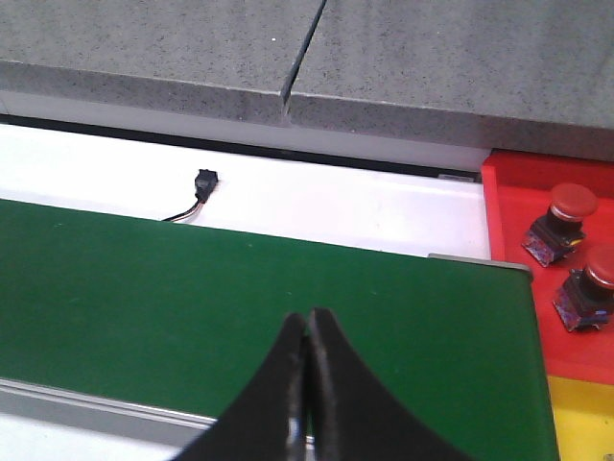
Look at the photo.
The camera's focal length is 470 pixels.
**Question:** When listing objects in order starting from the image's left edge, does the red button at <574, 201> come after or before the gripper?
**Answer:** After.

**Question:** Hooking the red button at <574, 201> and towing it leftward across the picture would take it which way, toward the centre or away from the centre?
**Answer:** Toward the centre.

